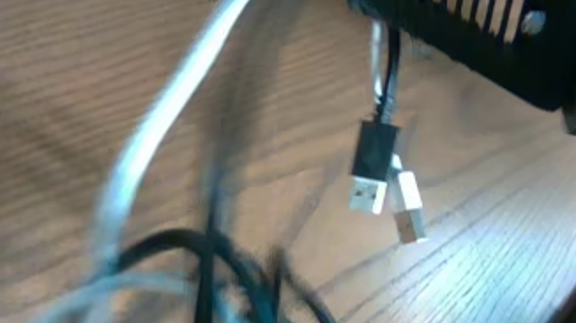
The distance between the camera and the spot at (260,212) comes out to 0.294 m.
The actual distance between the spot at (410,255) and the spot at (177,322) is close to 0.175 m.
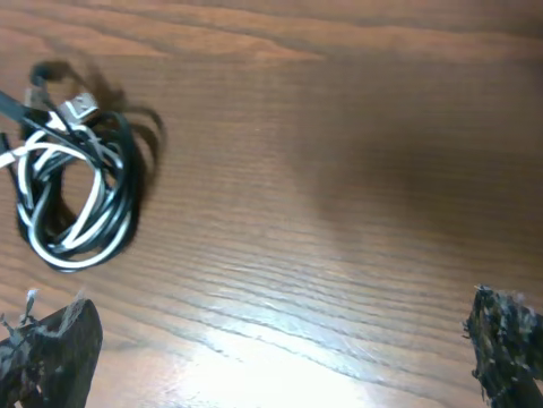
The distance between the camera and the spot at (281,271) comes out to 0.200 m.
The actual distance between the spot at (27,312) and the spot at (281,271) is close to 0.177 m.
